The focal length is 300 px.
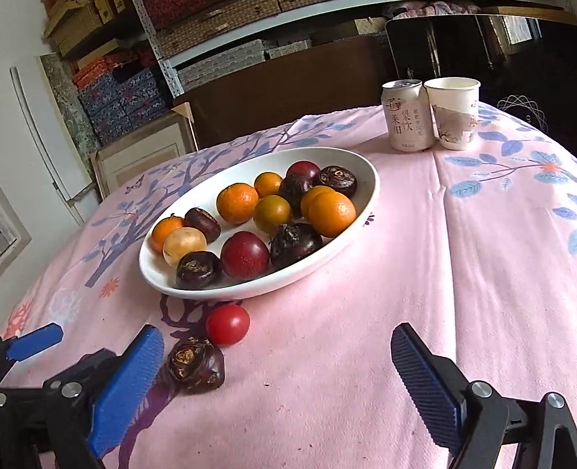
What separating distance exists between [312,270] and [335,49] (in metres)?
1.062

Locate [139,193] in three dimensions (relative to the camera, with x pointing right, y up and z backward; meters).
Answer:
(-0.316, 0.089, -0.583)

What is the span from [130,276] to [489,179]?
16.38 inches

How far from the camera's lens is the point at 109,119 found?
1.326 metres

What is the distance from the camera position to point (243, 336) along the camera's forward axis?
7.95 inches

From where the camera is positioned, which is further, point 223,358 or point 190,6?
point 190,6

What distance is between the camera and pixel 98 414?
2.23 inches

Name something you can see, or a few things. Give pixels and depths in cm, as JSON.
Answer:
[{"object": "plate", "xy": [367, 198], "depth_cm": 25.2}, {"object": "red tomato", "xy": [228, 324], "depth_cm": 19.7}]

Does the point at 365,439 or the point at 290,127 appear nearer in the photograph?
the point at 365,439

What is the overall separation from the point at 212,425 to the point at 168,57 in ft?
4.457

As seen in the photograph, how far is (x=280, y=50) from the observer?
105.8 cm

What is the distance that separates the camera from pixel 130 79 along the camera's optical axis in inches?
47.22

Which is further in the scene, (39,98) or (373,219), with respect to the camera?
(39,98)

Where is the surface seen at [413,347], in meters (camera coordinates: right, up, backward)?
(0.043, -0.038, -0.092)

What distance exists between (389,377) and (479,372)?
0.174 ft

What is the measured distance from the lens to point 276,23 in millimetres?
959

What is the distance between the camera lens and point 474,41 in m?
1.631

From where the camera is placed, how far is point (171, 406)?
171 mm
